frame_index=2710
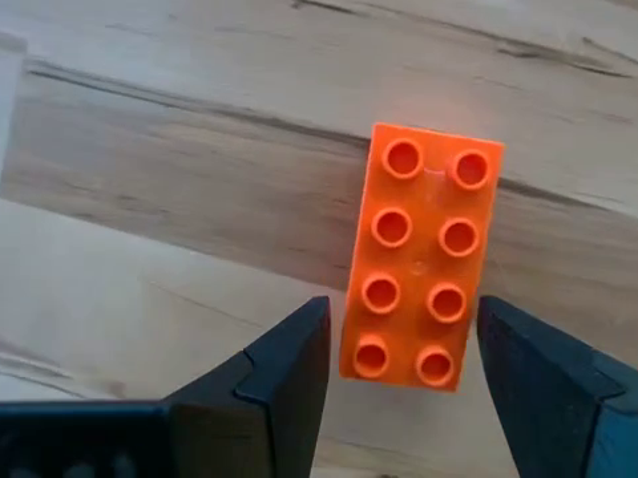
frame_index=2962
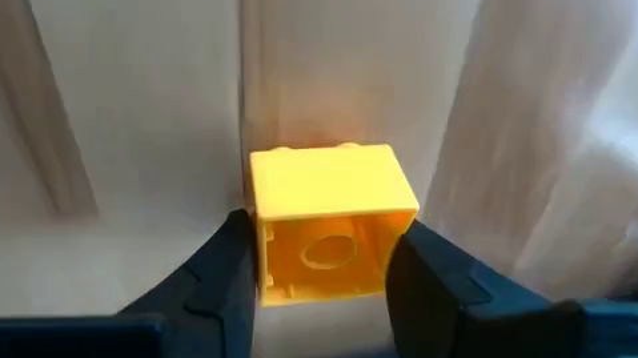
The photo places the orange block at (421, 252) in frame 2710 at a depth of 10.2 centimeters.
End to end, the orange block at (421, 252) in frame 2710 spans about 6.1 centimeters.
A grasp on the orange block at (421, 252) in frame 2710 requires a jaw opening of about 3.1 centimeters.
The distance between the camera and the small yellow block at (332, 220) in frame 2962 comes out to 9.5 centimeters.
